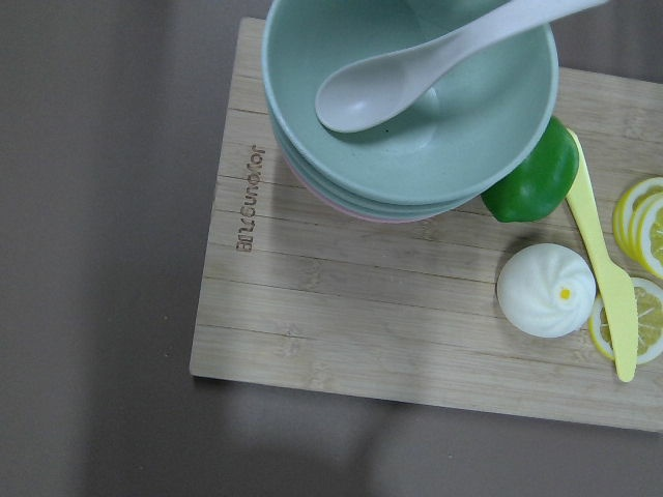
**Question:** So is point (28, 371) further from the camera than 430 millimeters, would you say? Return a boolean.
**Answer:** False

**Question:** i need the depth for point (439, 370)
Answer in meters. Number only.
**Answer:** 0.32

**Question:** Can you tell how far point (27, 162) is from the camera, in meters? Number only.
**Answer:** 0.32

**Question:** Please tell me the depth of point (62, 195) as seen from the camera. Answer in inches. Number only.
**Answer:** 13

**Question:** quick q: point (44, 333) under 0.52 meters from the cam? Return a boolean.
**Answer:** True

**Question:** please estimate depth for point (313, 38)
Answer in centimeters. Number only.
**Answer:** 24

